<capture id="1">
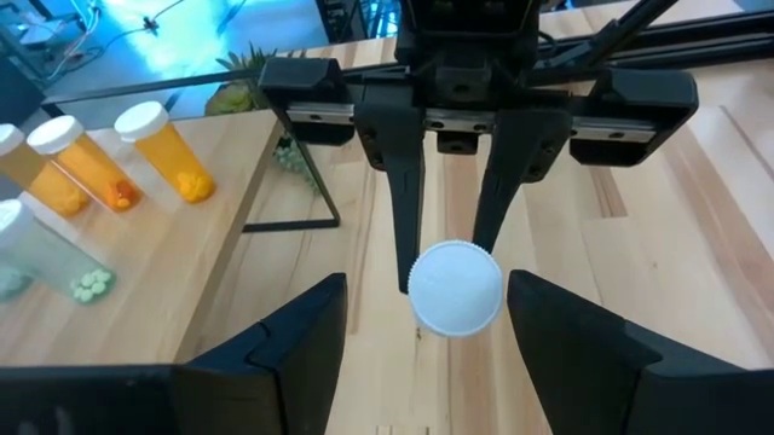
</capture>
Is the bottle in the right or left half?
left
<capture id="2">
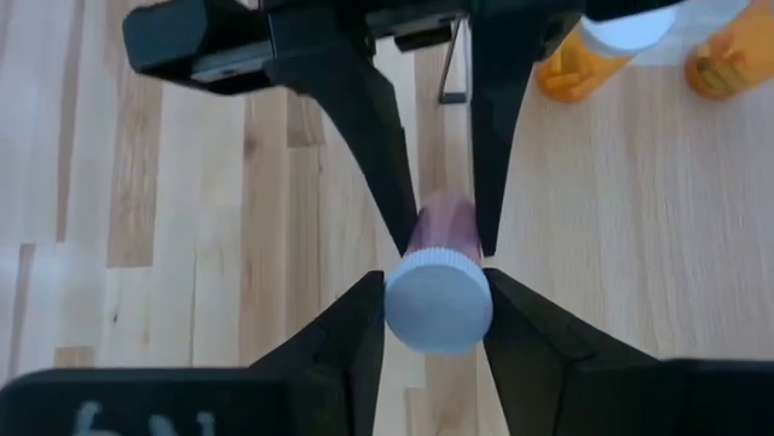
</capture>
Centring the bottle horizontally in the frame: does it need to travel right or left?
left
